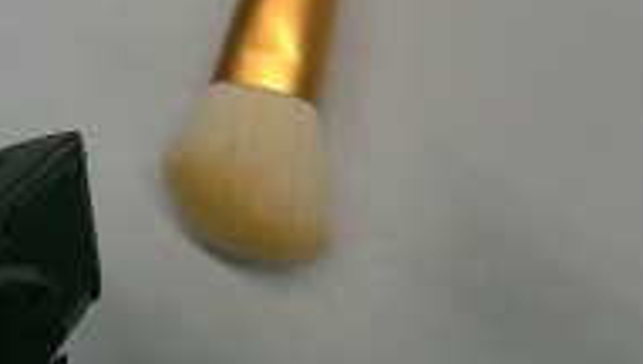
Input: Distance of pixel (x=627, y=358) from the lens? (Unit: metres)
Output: about 0.142 metres
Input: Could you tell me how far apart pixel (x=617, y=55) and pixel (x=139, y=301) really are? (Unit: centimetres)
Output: about 11.4 centimetres
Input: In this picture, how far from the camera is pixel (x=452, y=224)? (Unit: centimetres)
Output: about 15.1 centimetres
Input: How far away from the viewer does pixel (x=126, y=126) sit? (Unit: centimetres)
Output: about 16.4 centimetres
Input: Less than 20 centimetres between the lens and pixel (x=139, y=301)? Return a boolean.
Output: true
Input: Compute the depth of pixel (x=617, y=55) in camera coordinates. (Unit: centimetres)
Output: about 15.4 centimetres
